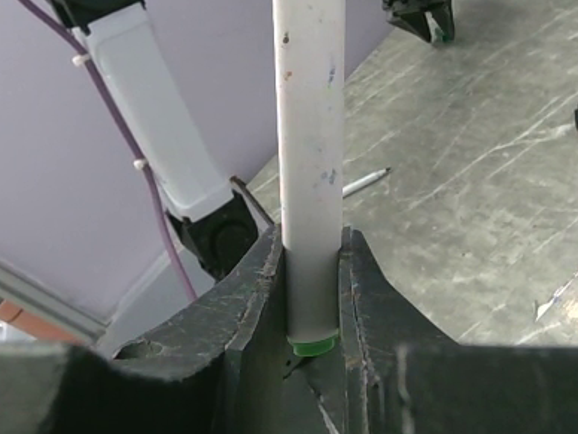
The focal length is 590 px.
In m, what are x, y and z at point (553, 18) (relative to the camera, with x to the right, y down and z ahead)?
(0.295, -0.220, 0.616)

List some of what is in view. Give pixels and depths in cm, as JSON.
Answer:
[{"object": "white pen", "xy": [310, 100], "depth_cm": 11.1}]

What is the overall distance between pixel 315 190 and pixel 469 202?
45.7cm

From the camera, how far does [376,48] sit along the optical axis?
87.3 cm

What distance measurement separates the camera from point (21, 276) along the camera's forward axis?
824mm

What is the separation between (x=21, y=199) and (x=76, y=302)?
0.567 feet

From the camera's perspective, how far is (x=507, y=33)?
65.5cm

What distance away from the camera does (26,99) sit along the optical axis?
74.4cm

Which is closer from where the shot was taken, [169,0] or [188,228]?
[188,228]

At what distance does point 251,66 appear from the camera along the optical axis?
0.829m

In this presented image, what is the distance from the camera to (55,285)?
2.797ft

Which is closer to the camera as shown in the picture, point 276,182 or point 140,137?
point 140,137

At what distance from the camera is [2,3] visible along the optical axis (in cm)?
69.3

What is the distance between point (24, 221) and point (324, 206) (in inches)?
30.14

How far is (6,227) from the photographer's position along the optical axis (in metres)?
0.796

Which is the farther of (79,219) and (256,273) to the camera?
(79,219)

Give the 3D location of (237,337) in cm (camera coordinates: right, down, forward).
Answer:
(-0.7, 1.6, 8.2)

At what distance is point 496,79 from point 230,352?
0.621 meters
